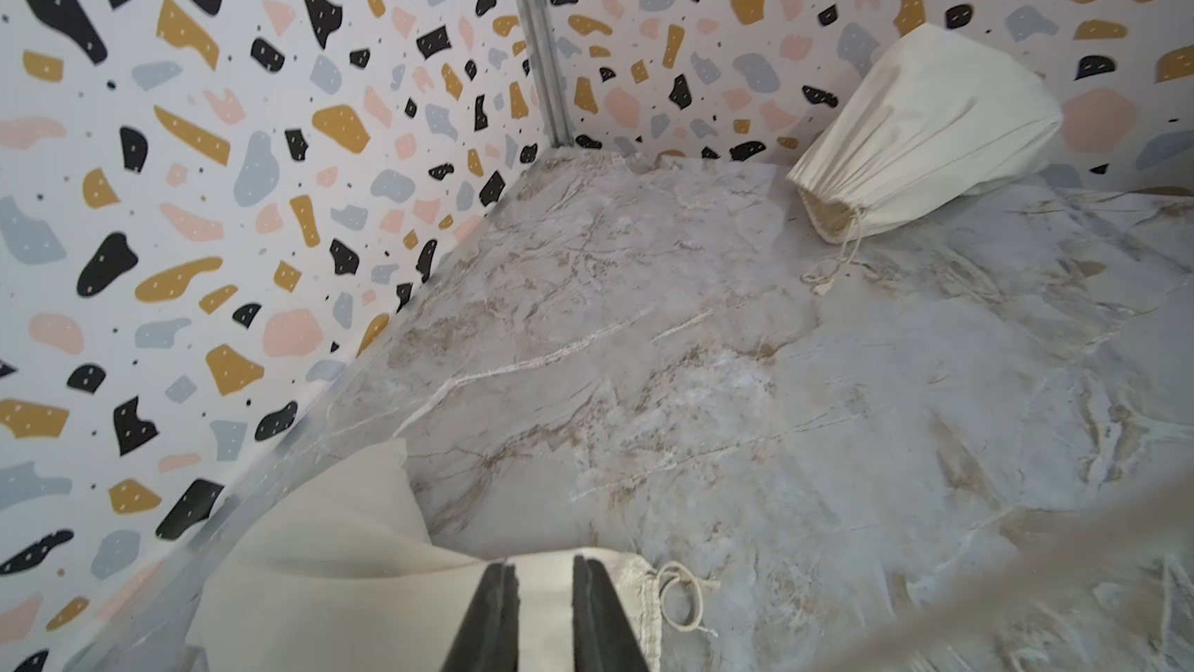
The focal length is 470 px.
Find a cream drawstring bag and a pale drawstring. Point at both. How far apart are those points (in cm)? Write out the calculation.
Cream drawstring bag: at (943, 126), depth ≈ 39.9 cm
Pale drawstring: at (674, 574), depth ≈ 31.2 cm
Offset across the image ≈ 40.2 cm
Depth offset = 39.9 - 31.2 = 8.7 cm
Total distance = √(offset across the image² + depth offset²) = √(40.2² + 8.7²) = 41.1 cm
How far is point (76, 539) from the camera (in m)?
0.361
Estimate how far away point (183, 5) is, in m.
0.357
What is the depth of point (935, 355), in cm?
36.4
